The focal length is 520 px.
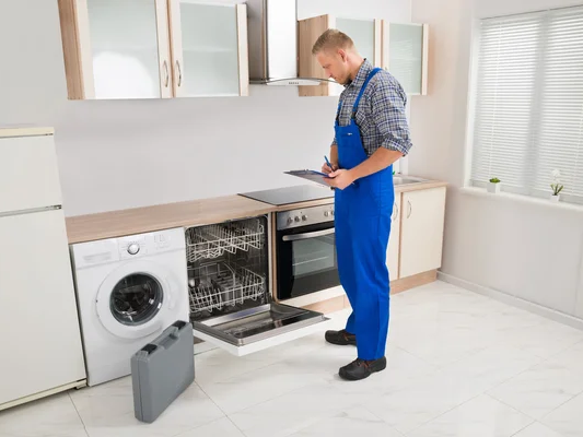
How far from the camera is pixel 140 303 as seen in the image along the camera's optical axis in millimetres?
2869

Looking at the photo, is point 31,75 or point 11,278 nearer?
point 11,278

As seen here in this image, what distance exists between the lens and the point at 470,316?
3.53 meters

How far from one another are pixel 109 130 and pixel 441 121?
2.43 metres

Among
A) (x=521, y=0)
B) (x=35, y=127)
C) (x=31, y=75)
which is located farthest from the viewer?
(x=521, y=0)

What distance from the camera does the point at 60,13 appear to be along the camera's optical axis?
8.65 feet

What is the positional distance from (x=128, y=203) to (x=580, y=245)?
2801 millimetres

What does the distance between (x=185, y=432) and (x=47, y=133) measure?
1446 mm

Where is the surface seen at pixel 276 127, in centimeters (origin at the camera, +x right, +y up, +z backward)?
(-11, 64, -368)

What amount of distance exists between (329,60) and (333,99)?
140 cm

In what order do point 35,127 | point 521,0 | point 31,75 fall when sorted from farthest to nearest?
1. point 521,0
2. point 31,75
3. point 35,127

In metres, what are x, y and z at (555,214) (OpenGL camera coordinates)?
(1.69, 0.02, -3.38)

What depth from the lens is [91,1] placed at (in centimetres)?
253

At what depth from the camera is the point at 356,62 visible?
2562mm

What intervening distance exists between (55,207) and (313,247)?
5.11ft

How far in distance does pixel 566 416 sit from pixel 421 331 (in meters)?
1.01

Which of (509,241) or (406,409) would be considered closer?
(406,409)

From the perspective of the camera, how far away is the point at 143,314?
2.80 m

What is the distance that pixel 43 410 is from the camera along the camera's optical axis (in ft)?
8.17

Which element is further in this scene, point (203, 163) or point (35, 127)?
point (203, 163)

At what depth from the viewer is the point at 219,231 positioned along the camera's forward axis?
314 centimetres

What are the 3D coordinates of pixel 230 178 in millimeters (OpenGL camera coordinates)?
(-414, 270, -3533)

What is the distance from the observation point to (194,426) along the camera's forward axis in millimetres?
2343
